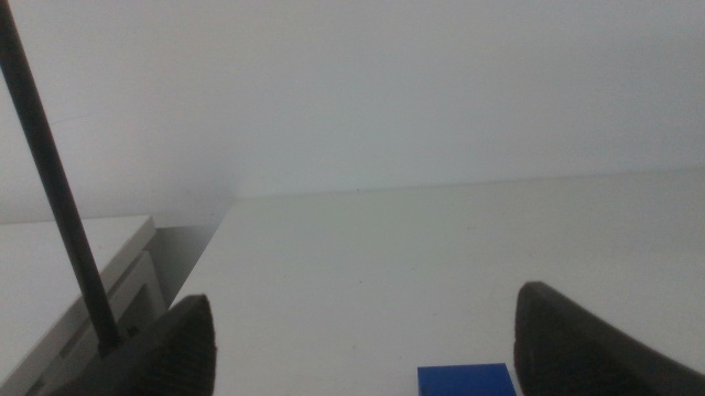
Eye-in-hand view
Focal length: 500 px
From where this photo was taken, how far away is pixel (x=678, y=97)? 57.7 centimeters.
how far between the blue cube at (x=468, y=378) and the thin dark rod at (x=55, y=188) 34.1 centimeters or so.
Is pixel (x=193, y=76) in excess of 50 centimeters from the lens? yes
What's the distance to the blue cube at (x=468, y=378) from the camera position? It's 27.3 centimeters away.
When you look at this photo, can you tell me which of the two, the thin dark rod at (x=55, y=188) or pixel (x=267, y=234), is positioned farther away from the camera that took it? Pixel (x=267, y=234) is farther.
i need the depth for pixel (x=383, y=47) Somewhere near 56.8 centimeters.
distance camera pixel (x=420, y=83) Looks like 58.3 centimeters.
